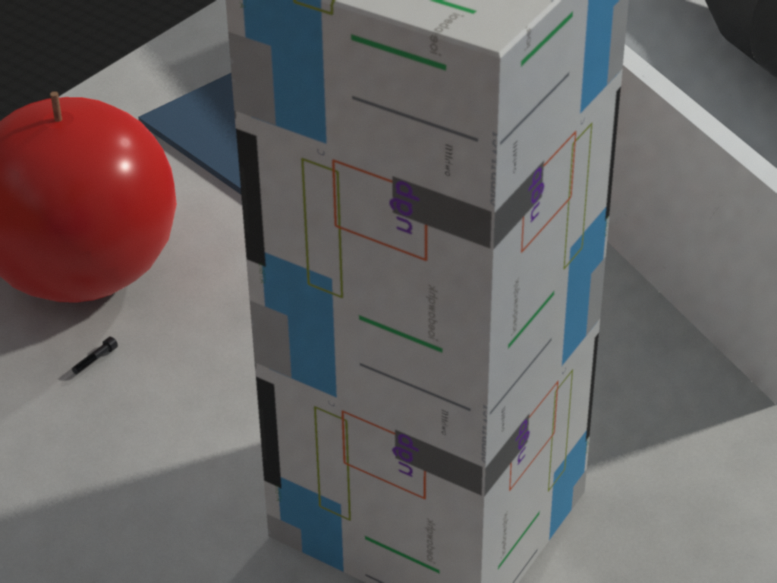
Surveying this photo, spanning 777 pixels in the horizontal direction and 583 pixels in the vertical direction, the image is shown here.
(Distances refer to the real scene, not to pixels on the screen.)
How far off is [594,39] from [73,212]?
21.6 centimetres

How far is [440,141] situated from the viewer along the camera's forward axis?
1.288 ft

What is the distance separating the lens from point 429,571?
488mm

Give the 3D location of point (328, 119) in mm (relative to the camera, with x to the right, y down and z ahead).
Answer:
(-14, -40, 408)

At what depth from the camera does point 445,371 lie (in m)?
0.436

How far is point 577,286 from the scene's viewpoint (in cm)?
46.3

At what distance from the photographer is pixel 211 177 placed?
26.10 inches

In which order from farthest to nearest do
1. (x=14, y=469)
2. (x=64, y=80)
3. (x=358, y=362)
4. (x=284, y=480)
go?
(x=64, y=80) → (x=14, y=469) → (x=284, y=480) → (x=358, y=362)

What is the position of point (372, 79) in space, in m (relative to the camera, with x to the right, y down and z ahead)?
(-0.004, -0.048, 0.393)

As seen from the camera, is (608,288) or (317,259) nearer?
(317,259)

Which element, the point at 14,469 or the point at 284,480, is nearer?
the point at 284,480

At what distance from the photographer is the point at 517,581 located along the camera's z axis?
1.661 ft

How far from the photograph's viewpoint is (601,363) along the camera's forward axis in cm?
58.0

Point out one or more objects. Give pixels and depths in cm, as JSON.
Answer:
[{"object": "bolt", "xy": [95, 354], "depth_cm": 58.1}]

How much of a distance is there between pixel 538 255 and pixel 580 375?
72mm

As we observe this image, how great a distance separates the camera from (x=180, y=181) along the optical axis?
661 mm

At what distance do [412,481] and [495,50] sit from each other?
5.61 inches

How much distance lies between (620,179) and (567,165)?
186 mm
